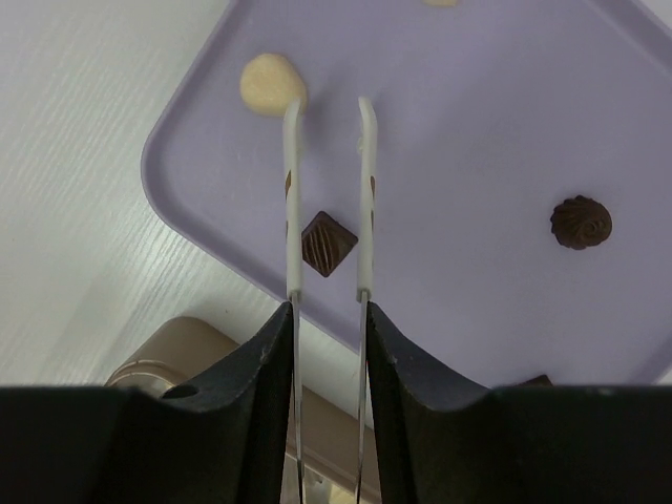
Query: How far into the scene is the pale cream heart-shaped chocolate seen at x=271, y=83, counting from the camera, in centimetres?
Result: 19.5
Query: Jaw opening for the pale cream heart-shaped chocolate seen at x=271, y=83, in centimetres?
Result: 3.1
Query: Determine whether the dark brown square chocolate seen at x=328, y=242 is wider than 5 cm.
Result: nope
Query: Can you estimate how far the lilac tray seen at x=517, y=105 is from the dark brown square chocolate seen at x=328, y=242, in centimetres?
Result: 12.1
